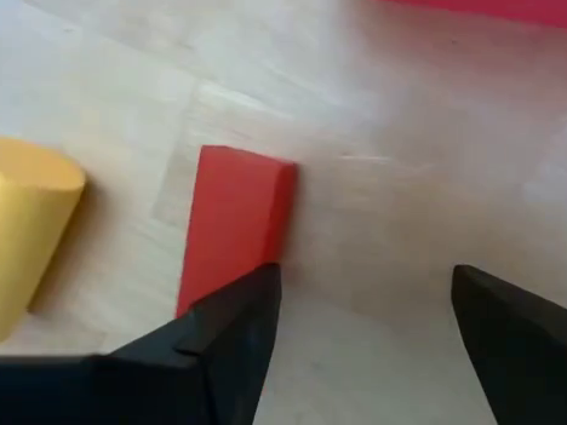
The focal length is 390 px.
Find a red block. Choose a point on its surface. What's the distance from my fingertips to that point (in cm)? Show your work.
Where the fingertips would meet: at (371, 276), depth ≈ 10.9 cm
Red block: at (244, 187), depth ≈ 11.3 cm
Ahead = object depth - fingertip depth = 11.3 - 10.9 = 0.4 cm
Right of the fingertips ≈ -3.6 cm
Down from the fingertips ≈ -2.5 cm
Total distance = √(ahead² + right² + down²) = √(0.4² + (-3.6)² + (-2.5)²) = 4.4 cm
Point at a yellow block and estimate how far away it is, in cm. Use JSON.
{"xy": [15, 184], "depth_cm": 10.8}
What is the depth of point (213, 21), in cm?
12.0
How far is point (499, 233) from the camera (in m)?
0.115
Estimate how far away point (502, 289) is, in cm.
8.5
